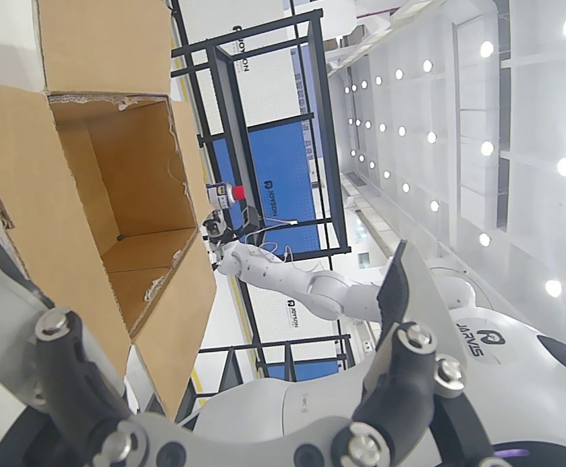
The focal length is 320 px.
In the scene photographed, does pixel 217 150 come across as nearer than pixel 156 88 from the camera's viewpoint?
No

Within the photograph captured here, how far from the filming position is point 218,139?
323.9cm

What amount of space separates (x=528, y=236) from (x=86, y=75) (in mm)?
5524

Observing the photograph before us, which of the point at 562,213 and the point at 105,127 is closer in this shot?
the point at 105,127

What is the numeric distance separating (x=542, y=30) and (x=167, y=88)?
17.373 ft

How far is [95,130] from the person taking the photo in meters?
0.495

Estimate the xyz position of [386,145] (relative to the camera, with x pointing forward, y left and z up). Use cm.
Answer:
(643.9, -197.1, 169.0)

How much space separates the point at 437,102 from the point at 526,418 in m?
5.856

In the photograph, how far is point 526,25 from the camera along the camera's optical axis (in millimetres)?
4104

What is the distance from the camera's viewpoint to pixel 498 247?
488.3 cm

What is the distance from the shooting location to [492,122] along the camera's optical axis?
15.270 feet

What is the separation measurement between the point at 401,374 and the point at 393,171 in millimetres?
6836

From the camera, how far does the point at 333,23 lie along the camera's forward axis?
175.50 inches

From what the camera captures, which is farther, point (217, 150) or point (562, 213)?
point (562, 213)

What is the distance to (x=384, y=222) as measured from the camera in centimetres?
644.0

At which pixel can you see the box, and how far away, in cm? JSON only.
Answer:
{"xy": [100, 171], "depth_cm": 52.0}

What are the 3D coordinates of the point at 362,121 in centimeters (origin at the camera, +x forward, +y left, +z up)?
(646.0, -153.9, 216.9)

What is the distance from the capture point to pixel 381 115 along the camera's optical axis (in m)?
6.298
